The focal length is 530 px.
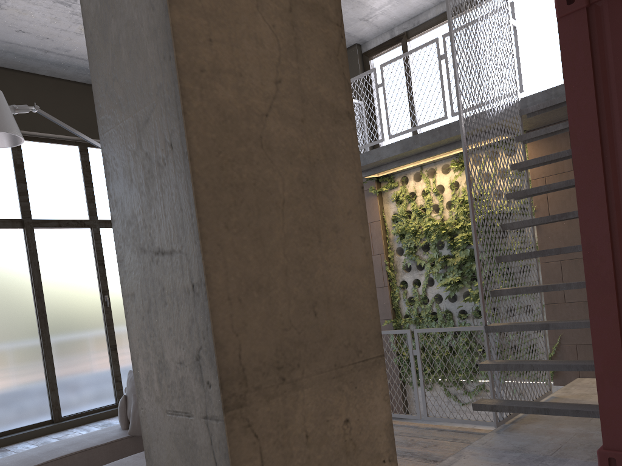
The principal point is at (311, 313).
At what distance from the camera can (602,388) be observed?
3.29 m

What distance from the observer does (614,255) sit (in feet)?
10.4

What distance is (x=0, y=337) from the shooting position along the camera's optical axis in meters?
7.29

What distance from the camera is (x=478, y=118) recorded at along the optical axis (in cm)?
479

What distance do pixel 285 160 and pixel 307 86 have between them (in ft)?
0.69

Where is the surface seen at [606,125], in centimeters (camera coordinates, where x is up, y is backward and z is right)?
(111, -313, 174)

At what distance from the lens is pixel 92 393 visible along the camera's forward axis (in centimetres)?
814

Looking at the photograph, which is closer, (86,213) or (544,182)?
(544,182)

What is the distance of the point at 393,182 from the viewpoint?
7990mm

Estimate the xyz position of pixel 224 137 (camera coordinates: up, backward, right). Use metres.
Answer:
(0.35, -1.05, -0.17)

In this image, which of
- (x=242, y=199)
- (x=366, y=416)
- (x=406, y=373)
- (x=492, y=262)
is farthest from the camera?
(x=406, y=373)

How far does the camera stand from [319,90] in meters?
1.27

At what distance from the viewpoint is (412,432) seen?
208 inches

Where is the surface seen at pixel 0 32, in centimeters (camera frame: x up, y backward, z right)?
(342, -648, -377)

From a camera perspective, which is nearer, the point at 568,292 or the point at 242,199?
the point at 242,199

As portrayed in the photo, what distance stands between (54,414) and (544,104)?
24.2 ft

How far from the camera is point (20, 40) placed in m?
6.73

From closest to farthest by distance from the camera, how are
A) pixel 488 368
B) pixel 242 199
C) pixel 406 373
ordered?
pixel 242 199 < pixel 488 368 < pixel 406 373

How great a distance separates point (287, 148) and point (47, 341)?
752 centimetres

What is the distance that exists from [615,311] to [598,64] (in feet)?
4.79

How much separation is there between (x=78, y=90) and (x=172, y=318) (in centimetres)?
840

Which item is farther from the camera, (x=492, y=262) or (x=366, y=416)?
(x=492, y=262)

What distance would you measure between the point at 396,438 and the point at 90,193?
6106 mm
